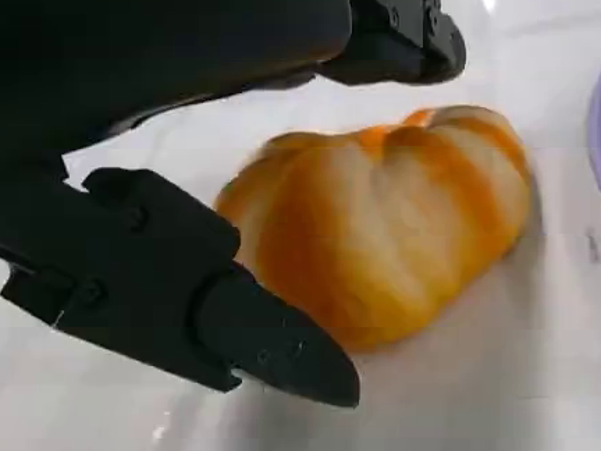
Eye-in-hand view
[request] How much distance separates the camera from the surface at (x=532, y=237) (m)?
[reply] Roughly 0.170 m from the viewpoint.
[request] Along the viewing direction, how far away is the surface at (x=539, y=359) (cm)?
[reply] Roughly 14.2 cm.
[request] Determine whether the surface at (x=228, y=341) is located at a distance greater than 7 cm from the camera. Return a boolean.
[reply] True
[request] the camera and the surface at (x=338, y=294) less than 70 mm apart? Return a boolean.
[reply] False
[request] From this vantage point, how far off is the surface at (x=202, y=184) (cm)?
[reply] 26.7 cm.
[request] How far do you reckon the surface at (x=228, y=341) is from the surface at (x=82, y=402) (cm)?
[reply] Roughly 12.7 cm in a straight line.
